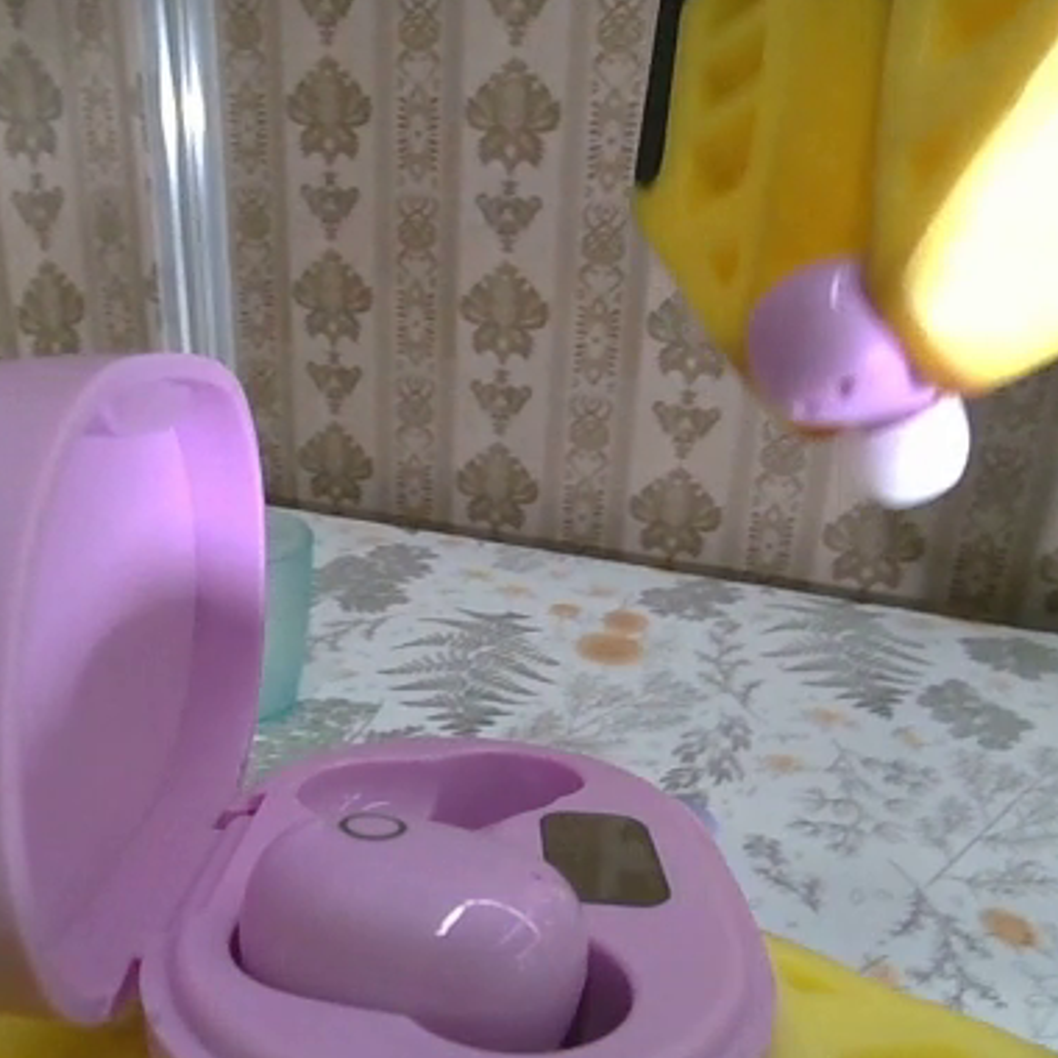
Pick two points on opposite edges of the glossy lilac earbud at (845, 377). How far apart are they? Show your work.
Actual span ~ 2.6 cm
Edge pixels: (776, 284), (933, 497)
Span in the image = sqrt((933 - 776)**2 + (497 - 284)**2) = 265 px
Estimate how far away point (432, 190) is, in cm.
78.5
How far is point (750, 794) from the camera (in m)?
0.522
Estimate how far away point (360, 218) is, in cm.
81.3
